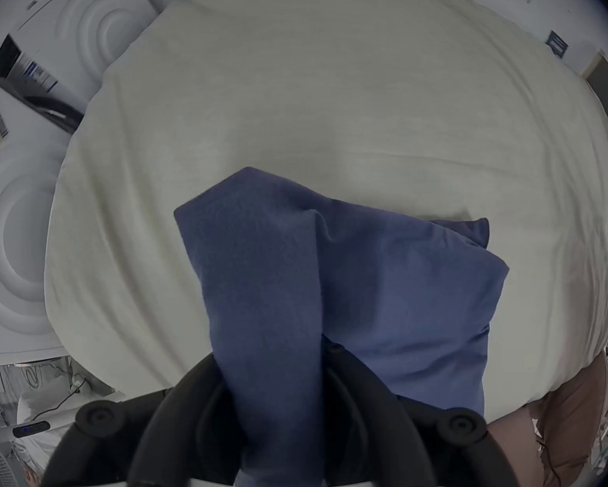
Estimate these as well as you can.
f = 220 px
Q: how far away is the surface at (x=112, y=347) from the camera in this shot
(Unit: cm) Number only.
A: 17.8
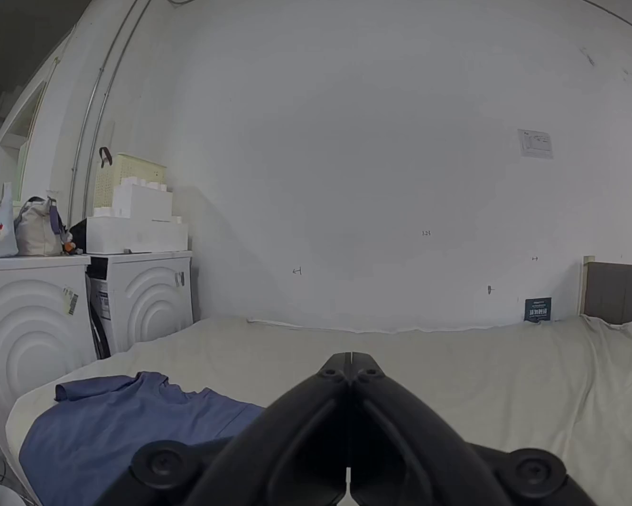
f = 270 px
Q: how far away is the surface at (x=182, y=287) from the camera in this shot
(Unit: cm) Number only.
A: 133.0
